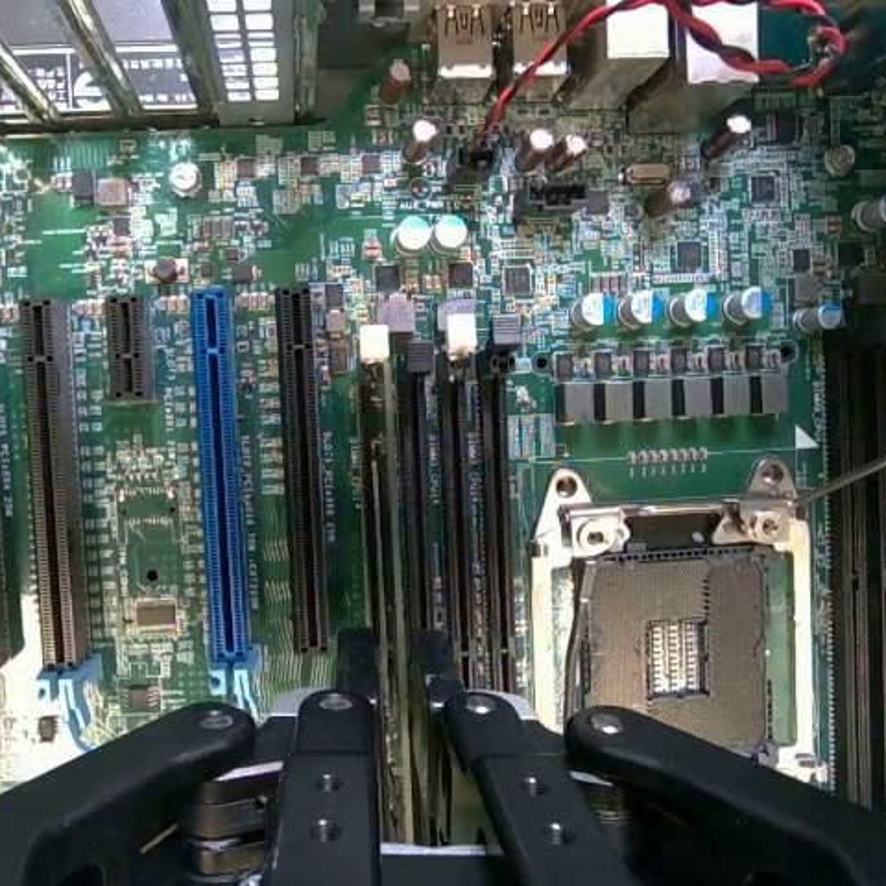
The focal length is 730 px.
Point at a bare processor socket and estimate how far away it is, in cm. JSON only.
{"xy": [670, 646], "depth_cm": 19.1}
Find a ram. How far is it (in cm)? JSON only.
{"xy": [394, 517], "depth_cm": 18.4}
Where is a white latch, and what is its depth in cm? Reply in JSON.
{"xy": [375, 344], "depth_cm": 17.0}
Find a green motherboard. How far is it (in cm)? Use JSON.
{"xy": [163, 538], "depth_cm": 18.6}
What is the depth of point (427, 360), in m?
0.17
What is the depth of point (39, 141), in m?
0.18
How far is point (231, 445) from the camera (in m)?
0.18
